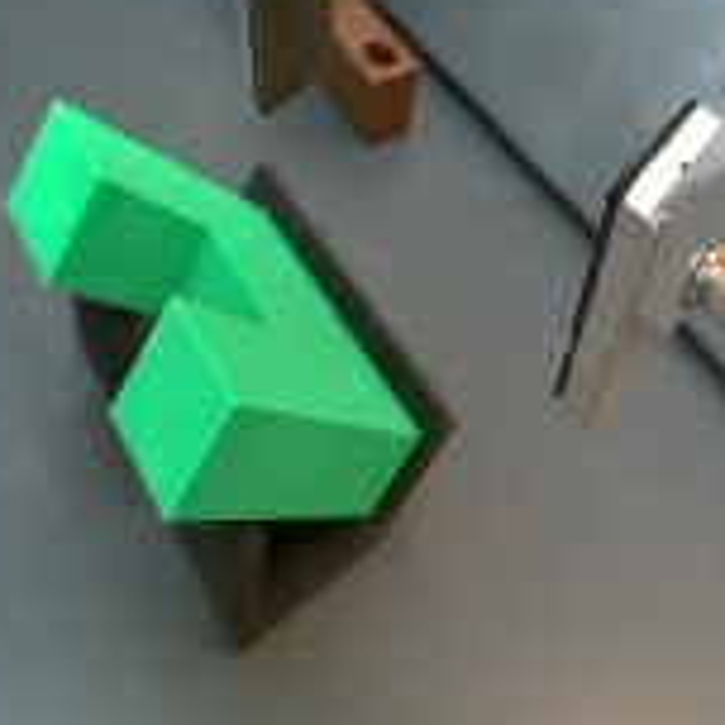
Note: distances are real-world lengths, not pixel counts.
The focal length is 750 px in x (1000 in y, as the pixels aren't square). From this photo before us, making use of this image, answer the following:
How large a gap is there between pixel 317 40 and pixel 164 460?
84mm

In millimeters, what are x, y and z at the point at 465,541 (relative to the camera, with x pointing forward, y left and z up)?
(277, -38, -50)

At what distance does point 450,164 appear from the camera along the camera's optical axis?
393mm

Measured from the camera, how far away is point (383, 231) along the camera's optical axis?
358 millimetres

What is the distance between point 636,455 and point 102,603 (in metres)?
0.213

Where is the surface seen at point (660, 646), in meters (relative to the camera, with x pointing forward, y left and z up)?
(0.268, -0.108, -0.077)

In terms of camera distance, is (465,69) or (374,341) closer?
(374,341)

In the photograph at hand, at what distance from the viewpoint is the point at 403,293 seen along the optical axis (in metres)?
0.338

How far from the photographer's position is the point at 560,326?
0.344 metres

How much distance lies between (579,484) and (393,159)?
16.2cm

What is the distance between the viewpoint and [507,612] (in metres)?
0.265

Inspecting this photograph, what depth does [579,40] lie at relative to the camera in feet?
1.278

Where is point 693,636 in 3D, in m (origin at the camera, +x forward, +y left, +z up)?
(0.272, -0.122, -0.076)

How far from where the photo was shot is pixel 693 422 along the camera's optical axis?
0.327 metres

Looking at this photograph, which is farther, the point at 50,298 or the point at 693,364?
the point at 693,364

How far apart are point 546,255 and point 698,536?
0.411 ft

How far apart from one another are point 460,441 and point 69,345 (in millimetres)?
157

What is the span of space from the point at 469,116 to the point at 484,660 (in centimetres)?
24.4

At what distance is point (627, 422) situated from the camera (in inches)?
12.63

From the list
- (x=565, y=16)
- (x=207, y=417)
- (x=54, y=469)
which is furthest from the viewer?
(x=565, y=16)

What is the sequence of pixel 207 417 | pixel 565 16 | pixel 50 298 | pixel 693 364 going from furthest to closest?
pixel 565 16, pixel 693 364, pixel 50 298, pixel 207 417

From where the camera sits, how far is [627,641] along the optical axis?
0.267 m
